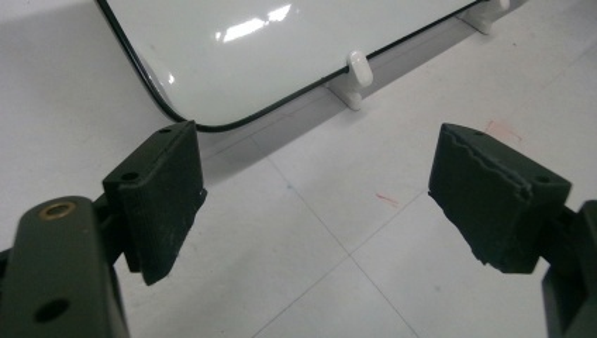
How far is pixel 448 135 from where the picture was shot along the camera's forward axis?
0.307 ft

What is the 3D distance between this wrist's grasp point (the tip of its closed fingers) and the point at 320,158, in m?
0.083

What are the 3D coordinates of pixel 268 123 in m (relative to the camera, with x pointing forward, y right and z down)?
(0.199, -0.020, -0.030)

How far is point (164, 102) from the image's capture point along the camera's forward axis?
14.1 cm

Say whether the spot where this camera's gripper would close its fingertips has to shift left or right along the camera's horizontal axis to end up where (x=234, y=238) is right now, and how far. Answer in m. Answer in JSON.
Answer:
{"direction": "left", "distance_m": 0.038}

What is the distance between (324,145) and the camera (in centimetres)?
19.5

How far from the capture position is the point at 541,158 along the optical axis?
213mm

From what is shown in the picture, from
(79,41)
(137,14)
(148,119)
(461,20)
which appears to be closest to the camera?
(137,14)

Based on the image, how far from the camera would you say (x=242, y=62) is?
15.7 cm

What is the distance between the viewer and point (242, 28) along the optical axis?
0.156 m

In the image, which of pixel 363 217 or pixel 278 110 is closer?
pixel 363 217

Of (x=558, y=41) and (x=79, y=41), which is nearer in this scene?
(x=79, y=41)

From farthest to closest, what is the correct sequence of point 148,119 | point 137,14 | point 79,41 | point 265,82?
point 79,41 → point 148,119 → point 265,82 → point 137,14

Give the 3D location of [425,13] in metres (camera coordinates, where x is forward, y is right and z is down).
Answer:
(0.222, 0.093, -0.114)

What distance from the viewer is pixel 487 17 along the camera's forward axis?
0.887ft

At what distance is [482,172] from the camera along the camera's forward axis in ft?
0.264

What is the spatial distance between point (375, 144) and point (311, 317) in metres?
0.113

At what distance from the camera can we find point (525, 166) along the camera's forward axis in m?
0.075

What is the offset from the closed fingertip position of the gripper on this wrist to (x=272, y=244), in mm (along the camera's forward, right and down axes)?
(51, -18, 44)

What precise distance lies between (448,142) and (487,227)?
0.027 meters

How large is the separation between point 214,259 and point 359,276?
0.073 m

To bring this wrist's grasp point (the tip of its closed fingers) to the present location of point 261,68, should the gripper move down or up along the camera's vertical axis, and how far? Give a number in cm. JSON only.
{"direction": "up", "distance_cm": 4.9}

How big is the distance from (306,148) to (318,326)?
0.100m

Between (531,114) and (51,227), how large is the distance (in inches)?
11.60

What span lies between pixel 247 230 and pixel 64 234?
0.336 feet

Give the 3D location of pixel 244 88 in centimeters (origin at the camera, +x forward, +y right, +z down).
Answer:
(15.9, -2.8, -4.2)

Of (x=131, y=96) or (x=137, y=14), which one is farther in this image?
(x=131, y=96)
